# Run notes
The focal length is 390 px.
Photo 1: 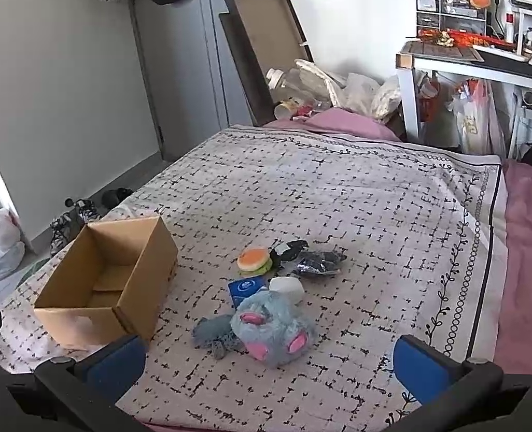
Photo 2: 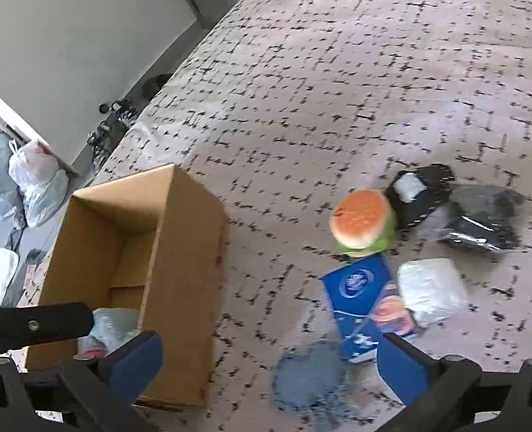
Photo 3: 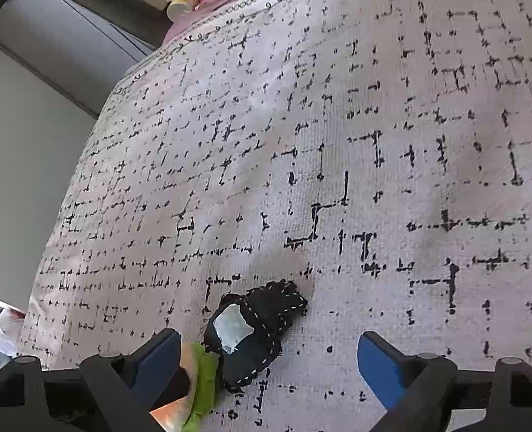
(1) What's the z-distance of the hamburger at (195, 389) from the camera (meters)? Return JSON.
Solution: {"answer_m": 0.199}
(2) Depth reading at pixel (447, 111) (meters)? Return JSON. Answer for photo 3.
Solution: {"answer_m": 0.208}
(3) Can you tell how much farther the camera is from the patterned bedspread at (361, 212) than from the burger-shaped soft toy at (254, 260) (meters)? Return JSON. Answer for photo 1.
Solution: {"answer_m": 0.112}
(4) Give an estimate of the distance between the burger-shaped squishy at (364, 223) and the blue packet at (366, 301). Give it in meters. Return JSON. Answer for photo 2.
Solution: {"answer_m": 0.060}
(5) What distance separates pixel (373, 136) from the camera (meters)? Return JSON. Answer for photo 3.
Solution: {"answer_m": 0.234}
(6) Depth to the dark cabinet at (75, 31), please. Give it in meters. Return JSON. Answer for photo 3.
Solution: {"answer_m": 1.212}
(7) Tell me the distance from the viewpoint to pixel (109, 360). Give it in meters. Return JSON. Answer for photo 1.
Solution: {"answer_m": 0.099}
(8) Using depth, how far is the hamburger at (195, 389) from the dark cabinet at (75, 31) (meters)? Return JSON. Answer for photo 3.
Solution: {"answer_m": 1.458}
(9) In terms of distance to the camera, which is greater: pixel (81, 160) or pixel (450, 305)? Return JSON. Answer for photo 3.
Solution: {"answer": "pixel (81, 160)"}
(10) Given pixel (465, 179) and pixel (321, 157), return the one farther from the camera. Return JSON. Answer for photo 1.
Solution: {"answer": "pixel (321, 157)"}
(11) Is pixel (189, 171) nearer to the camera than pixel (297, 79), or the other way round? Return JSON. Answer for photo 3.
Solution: {"answer": "pixel (297, 79)"}
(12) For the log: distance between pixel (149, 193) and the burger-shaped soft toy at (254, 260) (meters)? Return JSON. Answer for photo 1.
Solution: {"answer_m": 0.410}
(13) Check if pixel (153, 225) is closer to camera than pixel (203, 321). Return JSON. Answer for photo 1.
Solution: {"answer": false}
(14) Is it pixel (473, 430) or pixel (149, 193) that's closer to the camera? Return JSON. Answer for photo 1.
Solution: {"answer": "pixel (473, 430)"}
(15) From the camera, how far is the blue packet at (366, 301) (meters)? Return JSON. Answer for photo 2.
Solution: {"answer_m": 0.269}
